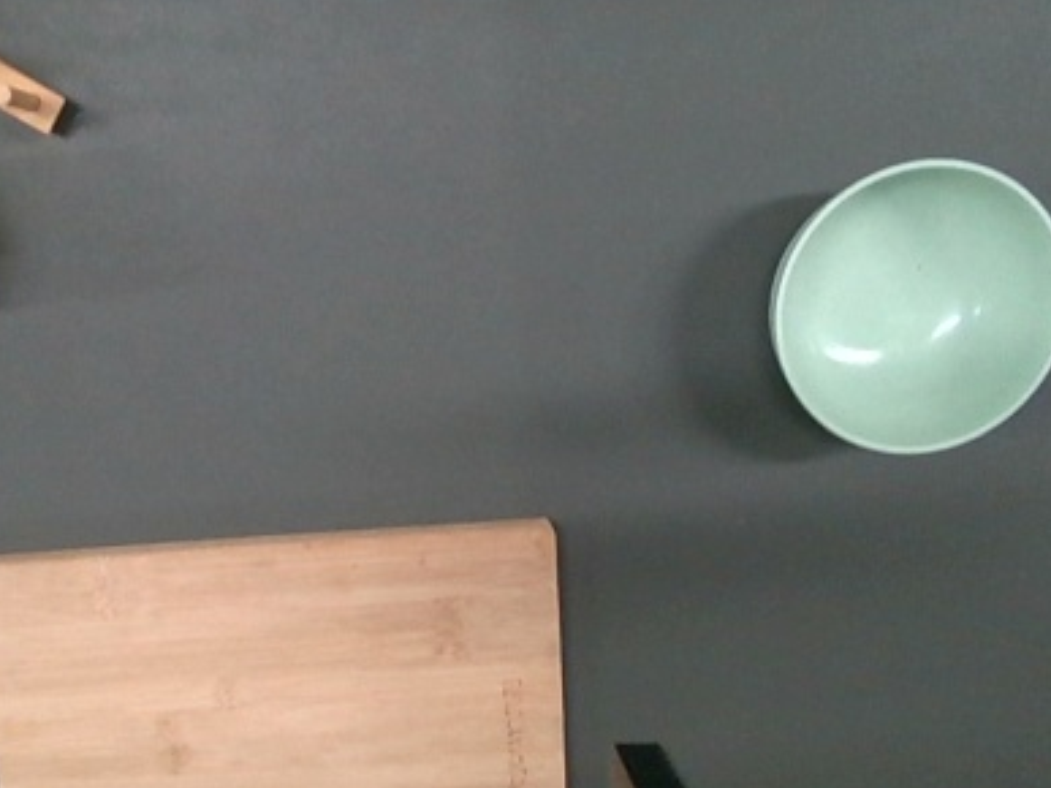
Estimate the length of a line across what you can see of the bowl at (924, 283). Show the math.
True size: about 13.2 cm
Opposite edges: (861, 181), (986, 431)
Size in pixels = sqrt((986 - 861)^2 + (431 - 181)^2) = 280 px
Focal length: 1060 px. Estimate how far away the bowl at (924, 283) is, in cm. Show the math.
Distance = focal length * true size / size in pixels = 1060 * 13.2 / 280 = 50.0 cm
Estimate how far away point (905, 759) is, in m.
0.585
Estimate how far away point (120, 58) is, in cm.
51.0
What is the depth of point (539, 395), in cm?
54.3
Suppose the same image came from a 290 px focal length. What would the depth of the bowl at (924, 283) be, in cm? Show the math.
Distance = focal length * true size / size in pixels = 290 * 13.2 / 280 = 13.7 cm
